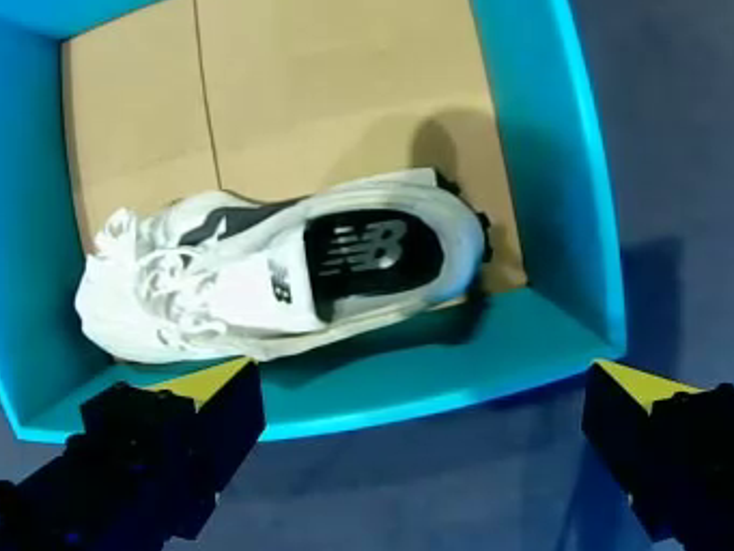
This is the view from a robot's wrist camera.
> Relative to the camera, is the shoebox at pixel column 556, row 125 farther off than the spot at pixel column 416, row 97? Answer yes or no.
no
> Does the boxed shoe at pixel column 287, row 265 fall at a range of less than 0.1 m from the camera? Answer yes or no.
no
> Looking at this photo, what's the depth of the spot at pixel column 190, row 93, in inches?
12.2 in
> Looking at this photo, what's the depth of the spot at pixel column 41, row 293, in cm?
27.9 cm
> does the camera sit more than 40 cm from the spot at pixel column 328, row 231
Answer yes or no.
no
